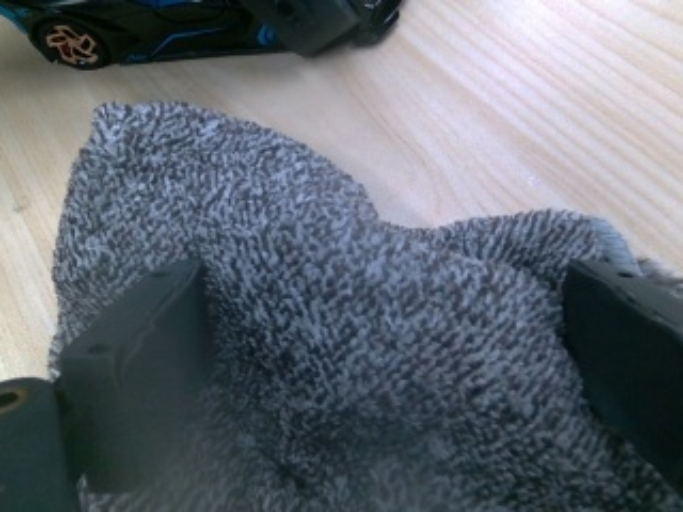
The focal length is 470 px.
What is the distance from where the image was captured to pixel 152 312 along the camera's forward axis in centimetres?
6.9

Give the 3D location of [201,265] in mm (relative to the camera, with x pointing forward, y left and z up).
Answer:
(87, 26, -2)

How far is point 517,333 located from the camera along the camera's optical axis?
82 mm

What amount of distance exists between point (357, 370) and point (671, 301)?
0.167 ft

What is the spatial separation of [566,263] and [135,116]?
0.304ft

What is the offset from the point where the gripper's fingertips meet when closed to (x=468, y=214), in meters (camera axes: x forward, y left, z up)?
(0.026, -0.029, 0.019)

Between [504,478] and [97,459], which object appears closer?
[97,459]

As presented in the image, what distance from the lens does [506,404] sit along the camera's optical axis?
0.08m

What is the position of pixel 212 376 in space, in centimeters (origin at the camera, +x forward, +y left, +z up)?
(8.9, 2.5, -2.3)

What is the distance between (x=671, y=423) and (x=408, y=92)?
0.13 metres

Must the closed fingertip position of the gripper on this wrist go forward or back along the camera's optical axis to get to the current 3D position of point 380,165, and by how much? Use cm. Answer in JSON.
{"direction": "forward", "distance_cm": 3.5}

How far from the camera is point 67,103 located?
169 millimetres

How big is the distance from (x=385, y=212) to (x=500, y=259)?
53 mm

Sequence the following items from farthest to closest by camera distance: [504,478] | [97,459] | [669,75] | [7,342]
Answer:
[669,75] > [7,342] > [504,478] > [97,459]

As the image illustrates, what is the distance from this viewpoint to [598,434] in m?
0.08

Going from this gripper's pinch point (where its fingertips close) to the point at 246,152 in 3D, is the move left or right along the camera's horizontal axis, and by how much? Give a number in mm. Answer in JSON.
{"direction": "left", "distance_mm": 29}

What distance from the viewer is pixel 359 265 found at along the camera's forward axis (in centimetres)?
8.1

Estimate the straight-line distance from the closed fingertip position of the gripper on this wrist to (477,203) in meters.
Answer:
0.05

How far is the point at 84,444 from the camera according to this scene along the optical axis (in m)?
0.06

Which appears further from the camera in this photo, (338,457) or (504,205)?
(504,205)

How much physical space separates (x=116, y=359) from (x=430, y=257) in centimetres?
5.3

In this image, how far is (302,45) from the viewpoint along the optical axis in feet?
0.53

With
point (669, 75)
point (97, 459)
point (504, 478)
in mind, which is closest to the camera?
point (97, 459)

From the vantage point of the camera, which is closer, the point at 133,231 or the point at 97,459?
the point at 97,459

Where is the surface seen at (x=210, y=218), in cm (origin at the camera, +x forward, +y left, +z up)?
(9.0, 2.5, 0.7)

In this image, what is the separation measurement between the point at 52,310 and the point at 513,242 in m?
0.13

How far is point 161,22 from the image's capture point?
6.26 inches
